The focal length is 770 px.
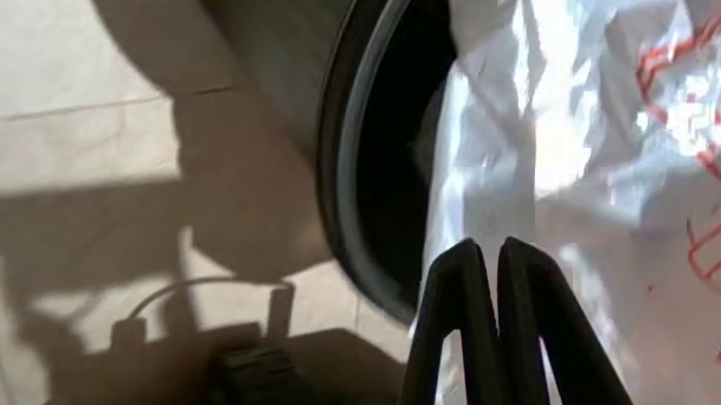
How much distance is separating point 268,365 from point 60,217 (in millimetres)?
196

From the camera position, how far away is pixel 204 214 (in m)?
0.595

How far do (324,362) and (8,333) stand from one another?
0.286 metres

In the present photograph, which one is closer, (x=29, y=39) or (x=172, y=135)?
(x=29, y=39)

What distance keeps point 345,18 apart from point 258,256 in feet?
1.324

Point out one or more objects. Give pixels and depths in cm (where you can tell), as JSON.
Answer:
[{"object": "new bag", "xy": [671, 124]}, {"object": "bin", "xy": [278, 42], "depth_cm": 32.5}]

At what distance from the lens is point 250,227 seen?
0.621 m

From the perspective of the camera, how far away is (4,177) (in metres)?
0.516

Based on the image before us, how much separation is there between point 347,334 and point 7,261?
31.1cm

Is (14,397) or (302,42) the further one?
(14,397)

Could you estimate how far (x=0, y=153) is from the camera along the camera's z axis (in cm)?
50.7

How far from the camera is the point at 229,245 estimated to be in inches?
24.39

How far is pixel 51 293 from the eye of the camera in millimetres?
574

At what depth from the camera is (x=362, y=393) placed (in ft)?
2.598

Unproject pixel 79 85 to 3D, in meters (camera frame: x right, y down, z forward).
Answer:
(-0.174, -0.071, 0.506)

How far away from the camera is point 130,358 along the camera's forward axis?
0.637 metres

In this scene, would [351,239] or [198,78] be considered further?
[198,78]

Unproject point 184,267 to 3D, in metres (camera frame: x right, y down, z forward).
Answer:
(-0.137, 0.052, 0.611)
